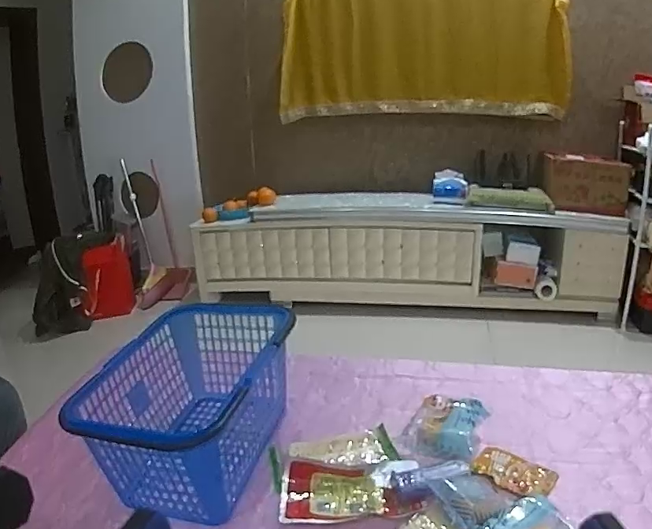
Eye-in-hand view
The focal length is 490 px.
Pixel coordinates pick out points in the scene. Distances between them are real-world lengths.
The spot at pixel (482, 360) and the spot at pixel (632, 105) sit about 121.6 centimetres from each other.
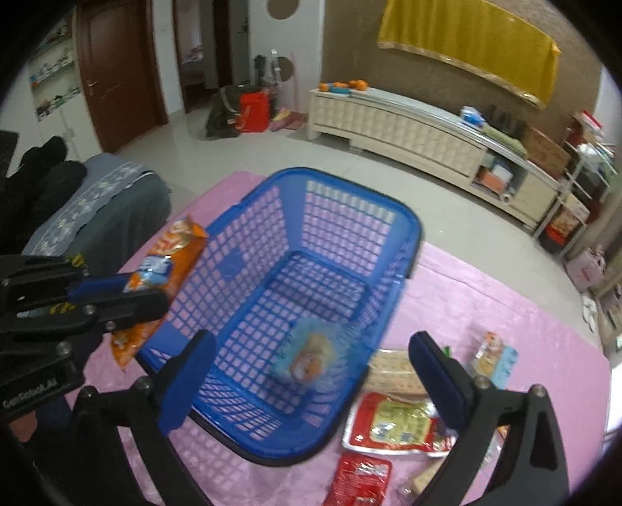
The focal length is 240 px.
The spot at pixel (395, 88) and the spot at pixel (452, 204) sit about 90.8 centimetres from each other.
